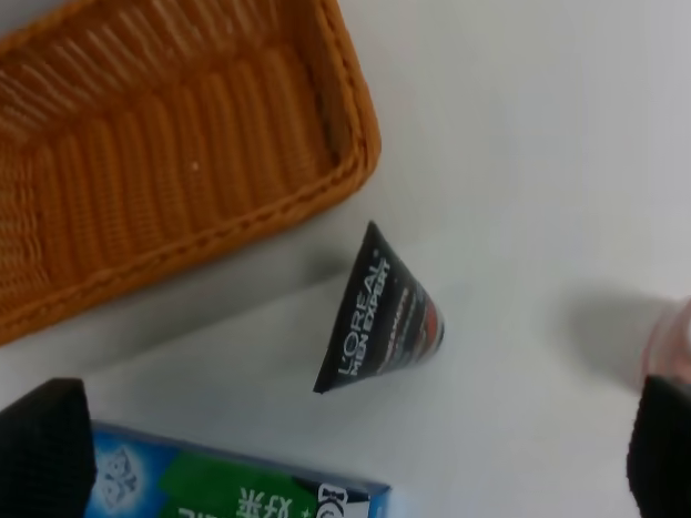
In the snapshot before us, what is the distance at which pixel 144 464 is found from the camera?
1.268 feet

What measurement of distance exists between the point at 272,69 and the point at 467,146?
140 millimetres

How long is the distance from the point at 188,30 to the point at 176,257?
0.170 meters

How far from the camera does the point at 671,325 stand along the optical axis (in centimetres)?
29.6

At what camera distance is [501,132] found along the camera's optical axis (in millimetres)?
408

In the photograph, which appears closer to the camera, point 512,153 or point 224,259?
point 512,153

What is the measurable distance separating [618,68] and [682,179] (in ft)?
0.250

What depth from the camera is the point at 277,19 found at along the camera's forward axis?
1.427 feet

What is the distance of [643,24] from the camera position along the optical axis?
39.7 centimetres

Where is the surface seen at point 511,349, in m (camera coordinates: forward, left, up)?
(0.380, -0.094, -0.052)

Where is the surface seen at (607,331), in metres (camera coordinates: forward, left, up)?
(0.367, -0.143, -0.039)

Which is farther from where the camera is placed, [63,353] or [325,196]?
[63,353]

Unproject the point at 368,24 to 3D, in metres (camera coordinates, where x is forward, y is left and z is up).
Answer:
(0.452, -0.016, 0.157)

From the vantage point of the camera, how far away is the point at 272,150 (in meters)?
0.437

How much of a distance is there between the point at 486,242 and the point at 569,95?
0.328ft

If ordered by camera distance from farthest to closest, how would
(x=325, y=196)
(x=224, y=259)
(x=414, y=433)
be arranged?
(x=224, y=259) > (x=414, y=433) > (x=325, y=196)

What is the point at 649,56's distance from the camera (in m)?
0.392

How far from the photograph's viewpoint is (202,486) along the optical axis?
14.71 inches

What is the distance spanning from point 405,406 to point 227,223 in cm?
14.9

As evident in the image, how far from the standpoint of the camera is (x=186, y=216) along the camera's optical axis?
443 millimetres

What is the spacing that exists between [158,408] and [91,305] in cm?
10.1

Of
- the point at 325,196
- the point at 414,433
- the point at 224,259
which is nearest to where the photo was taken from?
the point at 325,196

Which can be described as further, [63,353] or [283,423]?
[63,353]
